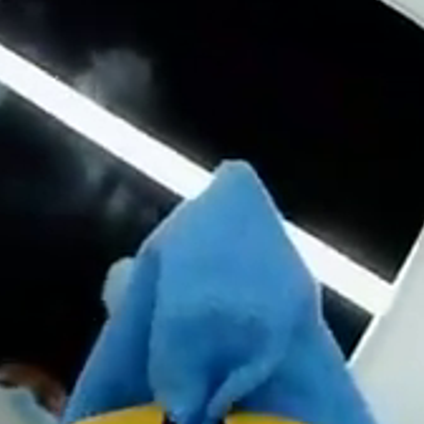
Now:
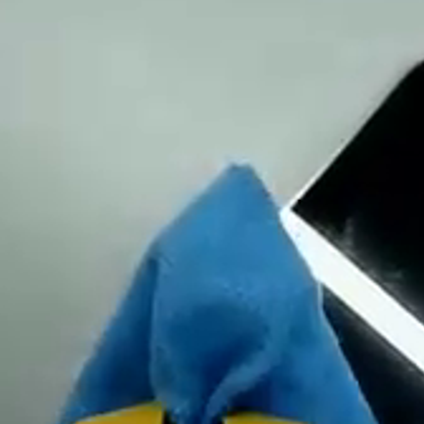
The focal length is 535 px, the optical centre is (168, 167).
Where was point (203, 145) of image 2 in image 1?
out of view
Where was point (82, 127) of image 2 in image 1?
out of view
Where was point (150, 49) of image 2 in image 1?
out of view
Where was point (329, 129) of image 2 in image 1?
out of view
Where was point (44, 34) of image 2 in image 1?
out of view
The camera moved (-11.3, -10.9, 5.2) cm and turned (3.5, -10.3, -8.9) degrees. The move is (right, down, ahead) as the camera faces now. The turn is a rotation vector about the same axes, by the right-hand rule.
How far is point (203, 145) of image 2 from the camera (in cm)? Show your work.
In image 1: out of view, so can't triangulate
Estimated depth ≈ 15.3 cm
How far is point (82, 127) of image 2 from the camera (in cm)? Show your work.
In image 1: out of view, so can't triangulate
Estimated depth ≈ 16.1 cm
